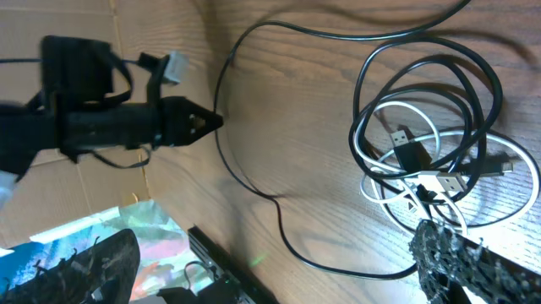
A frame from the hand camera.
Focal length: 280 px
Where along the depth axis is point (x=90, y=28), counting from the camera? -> 28.9 inches.
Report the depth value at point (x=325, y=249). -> 13.7 inches.
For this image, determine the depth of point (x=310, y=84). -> 11.9 inches.
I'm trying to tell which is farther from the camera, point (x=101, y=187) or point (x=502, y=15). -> Point (x=101, y=187).
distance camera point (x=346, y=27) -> 10.0 inches.
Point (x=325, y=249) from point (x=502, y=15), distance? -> 11.3 inches.
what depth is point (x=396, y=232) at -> 10.5 inches.
